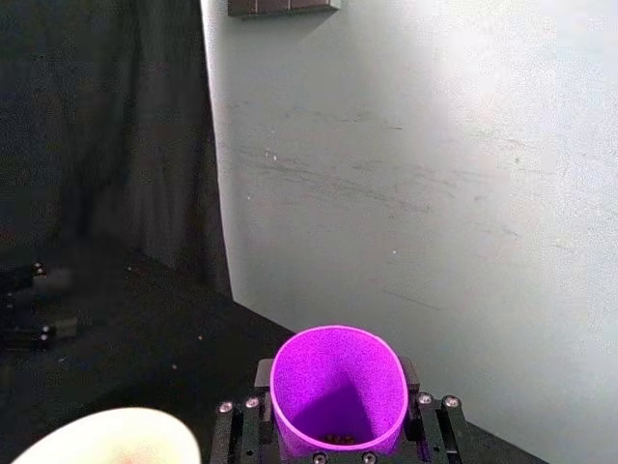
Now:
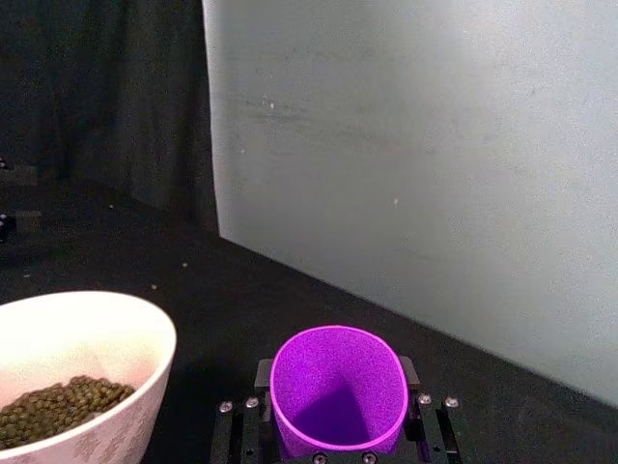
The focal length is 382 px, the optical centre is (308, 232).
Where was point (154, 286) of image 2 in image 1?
[174, 366]
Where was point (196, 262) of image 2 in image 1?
[212, 335]
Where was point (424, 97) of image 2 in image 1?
[417, 158]
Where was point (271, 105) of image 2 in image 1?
[274, 158]
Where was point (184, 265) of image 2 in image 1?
[200, 338]
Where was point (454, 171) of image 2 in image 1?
[448, 227]
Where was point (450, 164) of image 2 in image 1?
[444, 221]
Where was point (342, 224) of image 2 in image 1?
[345, 270]
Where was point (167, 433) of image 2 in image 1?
out of view
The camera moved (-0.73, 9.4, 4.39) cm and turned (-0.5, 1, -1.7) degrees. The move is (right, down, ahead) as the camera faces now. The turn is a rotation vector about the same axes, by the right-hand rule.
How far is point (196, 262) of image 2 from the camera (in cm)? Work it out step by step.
Same point in image 1: (212, 335)
Lens distortion: small
With the camera's turn undone = (212, 335) rotated by (0.5, -1, 1.7) degrees = (202, 329)
Disparity in y = 329 − 262 = 67 px
Pixels from centre = 329 − 232 = 97 px
Depth = (focal length × move down − pixels from centre × move ahead) ÷ disparity = (382 × 9.4 − 97 × 4.39) ÷ 67 = (3590.8 − 425.83) ÷ 67 = 3164.97 ÷ 67 = 47.2 cm
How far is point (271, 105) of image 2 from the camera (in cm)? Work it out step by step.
Same point in image 1: (274, 158)
Lens distortion: small
With the camera's turn undone = (274, 158) rotated by (0.5, -1, 1.7) degrees = (269, 153)
Disparity in y = 153 − 105 = 48 px
Pixels from centre = 153 − 232 = -79 px
Depth = (focal length × move down − pixels from centre × move ahead) ÷ disparity = (382 × 9.4 − (-79) × 4.39) ÷ 48 = (3590.8 − (-346.81)) ÷ 48 = 3937.61 ÷ 48 = 82.0 cm
